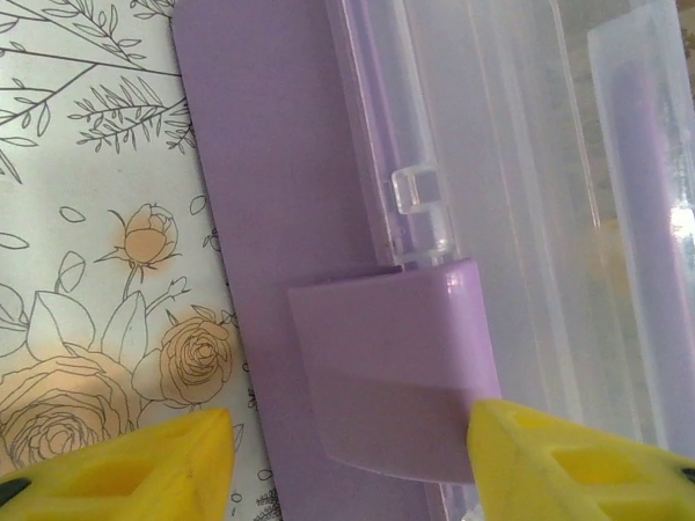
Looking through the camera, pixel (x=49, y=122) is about 0.11 meters away.
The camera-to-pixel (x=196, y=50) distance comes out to 0.14 meters.
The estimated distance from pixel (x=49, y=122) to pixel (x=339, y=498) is 0.13 meters.
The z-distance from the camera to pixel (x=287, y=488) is 0.15 meters.
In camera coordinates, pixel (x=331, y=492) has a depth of 0.13 meters.
